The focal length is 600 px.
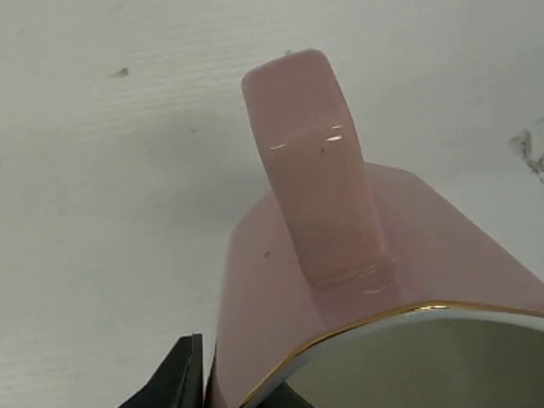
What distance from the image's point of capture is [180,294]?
290 millimetres

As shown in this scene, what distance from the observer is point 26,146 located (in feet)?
0.891

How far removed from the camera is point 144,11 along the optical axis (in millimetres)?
273

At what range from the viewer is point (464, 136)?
302 mm

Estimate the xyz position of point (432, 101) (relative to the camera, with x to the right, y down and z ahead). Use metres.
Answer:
(0.076, -0.048, 0.298)

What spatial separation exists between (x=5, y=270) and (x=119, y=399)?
86 mm

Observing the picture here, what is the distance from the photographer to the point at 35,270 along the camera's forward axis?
27.8cm

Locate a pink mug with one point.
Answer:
(444, 259)

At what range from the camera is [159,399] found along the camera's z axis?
96 mm

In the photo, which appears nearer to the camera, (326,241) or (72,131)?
(326,241)

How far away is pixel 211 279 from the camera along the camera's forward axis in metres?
0.292

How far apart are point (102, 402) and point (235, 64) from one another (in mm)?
178

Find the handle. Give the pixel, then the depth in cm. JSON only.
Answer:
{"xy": [314, 183], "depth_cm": 10.7}

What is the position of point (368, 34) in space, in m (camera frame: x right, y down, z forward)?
(0.044, -0.078, 0.289)

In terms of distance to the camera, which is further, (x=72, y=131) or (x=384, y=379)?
(x=72, y=131)

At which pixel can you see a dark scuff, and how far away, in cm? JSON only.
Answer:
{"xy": [543, 143], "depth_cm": 30.9}

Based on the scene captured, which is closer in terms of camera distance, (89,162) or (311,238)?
(311,238)

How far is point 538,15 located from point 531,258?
0.117 m

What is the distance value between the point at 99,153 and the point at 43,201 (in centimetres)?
3.5

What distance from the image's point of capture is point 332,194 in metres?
0.109
